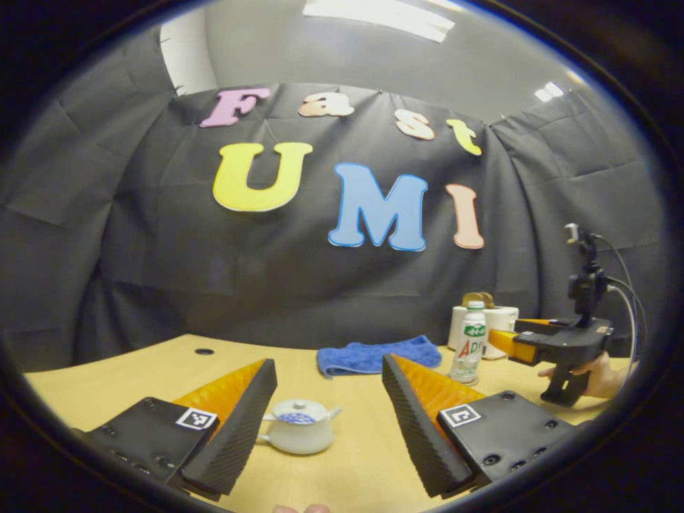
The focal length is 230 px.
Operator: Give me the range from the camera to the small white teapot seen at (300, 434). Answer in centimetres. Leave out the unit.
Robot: 19.2
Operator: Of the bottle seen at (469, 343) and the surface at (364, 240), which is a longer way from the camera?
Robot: surface at (364, 240)
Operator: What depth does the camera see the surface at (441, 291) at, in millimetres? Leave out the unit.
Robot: 759
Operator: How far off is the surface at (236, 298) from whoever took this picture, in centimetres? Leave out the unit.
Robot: 65.4
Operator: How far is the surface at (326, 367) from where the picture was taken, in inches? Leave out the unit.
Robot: 19.5
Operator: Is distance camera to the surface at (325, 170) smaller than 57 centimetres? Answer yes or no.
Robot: No
